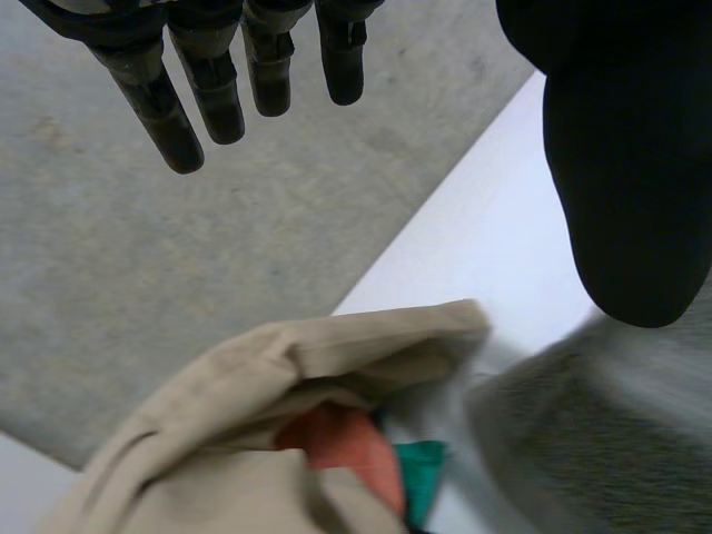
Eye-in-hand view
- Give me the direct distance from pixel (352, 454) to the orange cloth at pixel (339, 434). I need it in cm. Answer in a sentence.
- It's about 2.3cm.
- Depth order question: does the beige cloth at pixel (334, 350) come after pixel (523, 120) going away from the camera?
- no
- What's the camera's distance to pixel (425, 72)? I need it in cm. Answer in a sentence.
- I'd say 61.9cm.
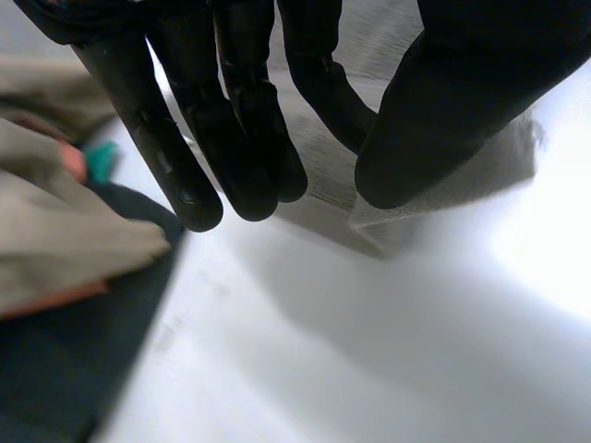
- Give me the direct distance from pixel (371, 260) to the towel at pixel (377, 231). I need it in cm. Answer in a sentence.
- It's about 1.8cm.
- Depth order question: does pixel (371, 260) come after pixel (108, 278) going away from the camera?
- no
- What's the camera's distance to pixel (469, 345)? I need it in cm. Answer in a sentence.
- I'd say 17.0cm.
